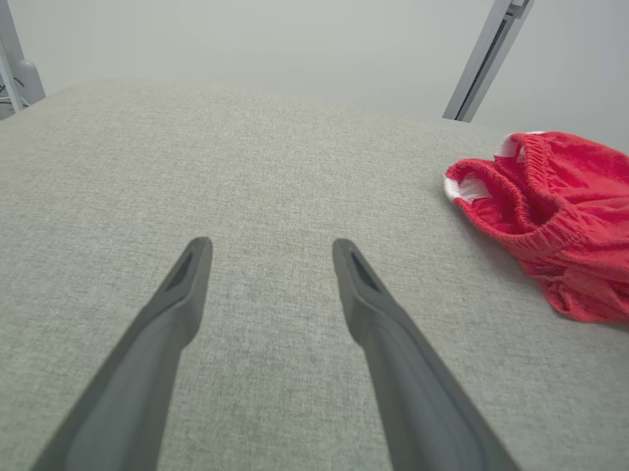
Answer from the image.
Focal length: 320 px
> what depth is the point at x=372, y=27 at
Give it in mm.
Approximately 610 millimetres.
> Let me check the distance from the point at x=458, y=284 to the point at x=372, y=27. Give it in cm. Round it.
Approximately 59 centimetres.
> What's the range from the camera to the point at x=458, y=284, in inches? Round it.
Approximately 8 inches.
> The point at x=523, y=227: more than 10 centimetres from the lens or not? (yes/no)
Yes.
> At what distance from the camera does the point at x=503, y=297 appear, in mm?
Approximately 195 millimetres.
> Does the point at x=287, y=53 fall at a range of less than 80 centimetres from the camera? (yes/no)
Yes.
